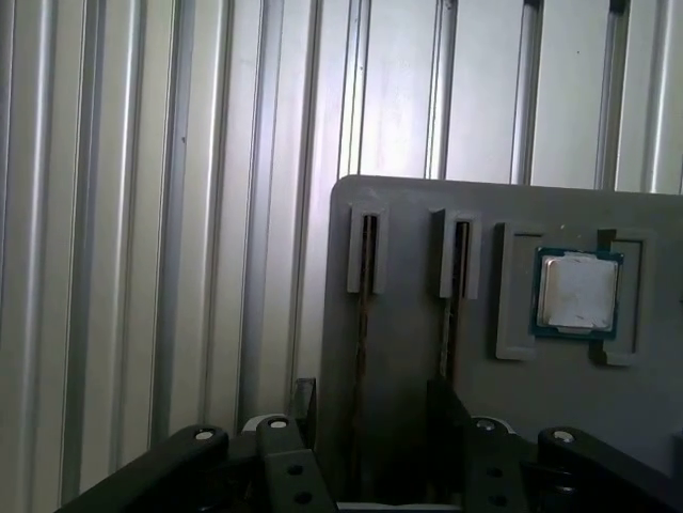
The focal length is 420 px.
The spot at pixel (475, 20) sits 189mm from the camera.
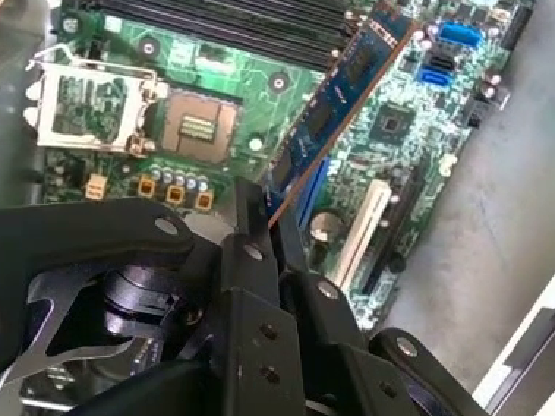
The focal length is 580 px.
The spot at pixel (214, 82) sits 332mm from the camera.
